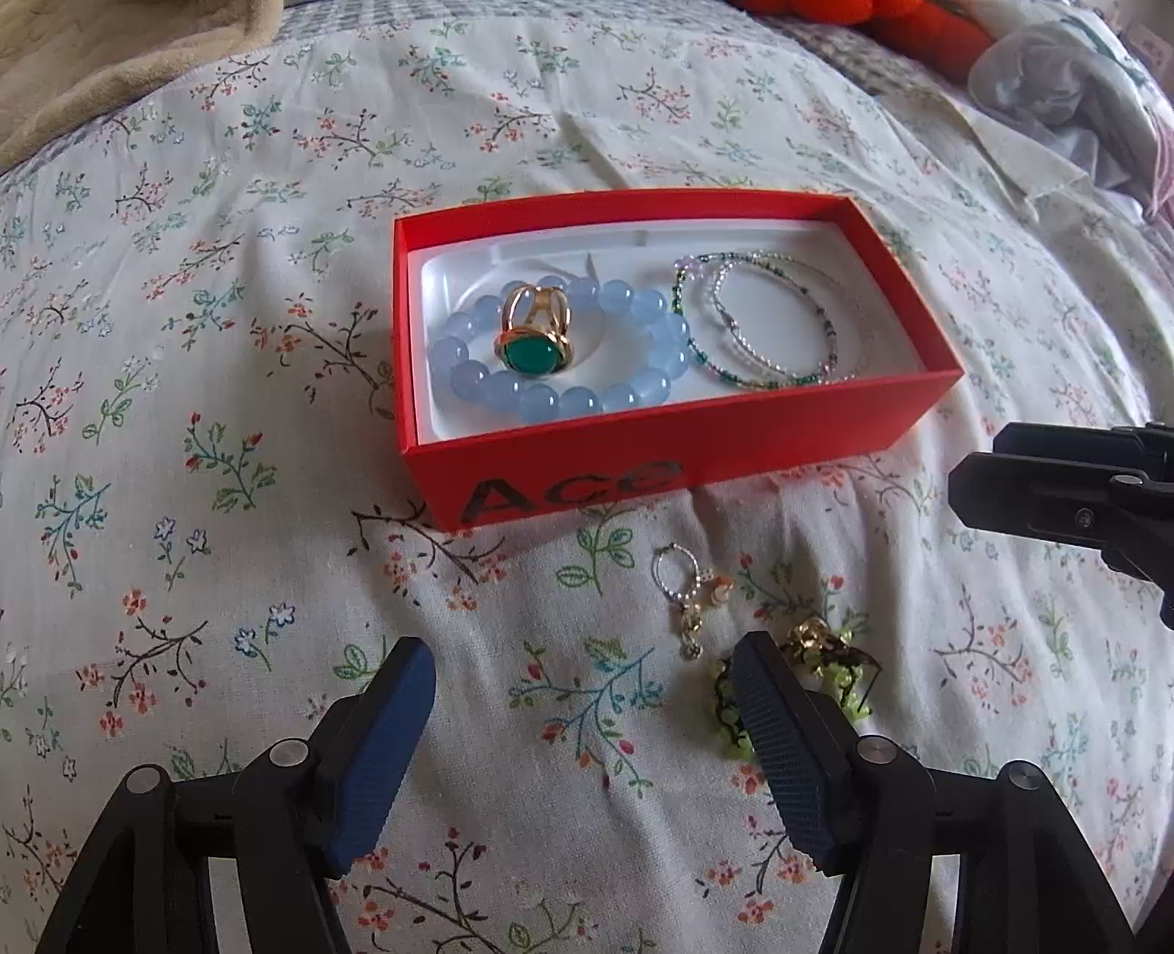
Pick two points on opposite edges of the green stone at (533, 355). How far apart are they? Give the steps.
Physical span: about 1.6 cm
Edge pixels: (505, 355), (559, 355)
Apparent span = 559 - 505 = 54 px
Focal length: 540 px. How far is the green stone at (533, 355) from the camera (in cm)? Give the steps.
Distance = focal length * physical span / apparent span = 540 * 1.6 / 54 = 16.0 cm
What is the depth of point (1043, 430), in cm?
12.4
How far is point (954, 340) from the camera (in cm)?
23.9
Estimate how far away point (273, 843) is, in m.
0.05
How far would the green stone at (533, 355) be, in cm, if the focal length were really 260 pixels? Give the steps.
Distance = focal length * physical span / apparent span = 260 * 1.6 / 54 = 7.7 cm
